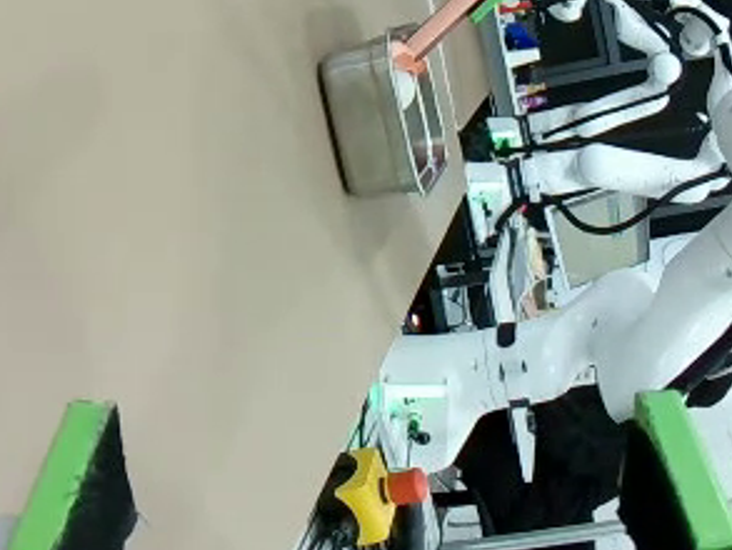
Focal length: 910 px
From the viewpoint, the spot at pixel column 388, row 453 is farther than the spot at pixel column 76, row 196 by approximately 85 cm.
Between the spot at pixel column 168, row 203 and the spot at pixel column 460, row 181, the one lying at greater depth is the spot at pixel column 460, row 181.
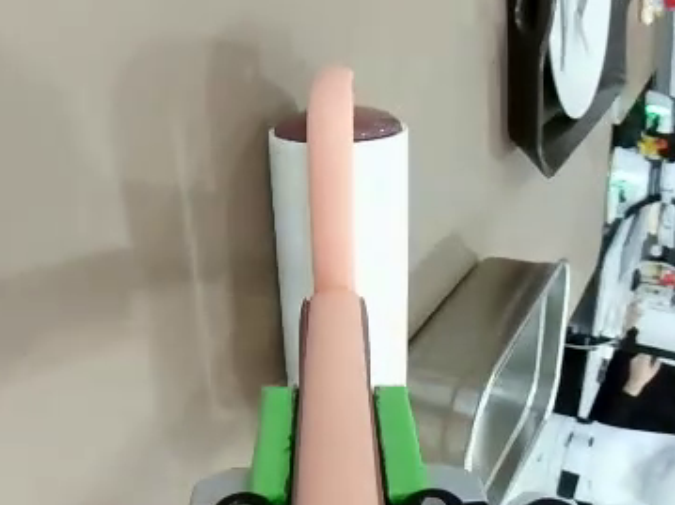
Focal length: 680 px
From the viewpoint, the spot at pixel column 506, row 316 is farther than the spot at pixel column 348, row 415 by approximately 23 cm.
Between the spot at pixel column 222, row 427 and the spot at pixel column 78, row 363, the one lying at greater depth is the spot at pixel column 222, row 427.
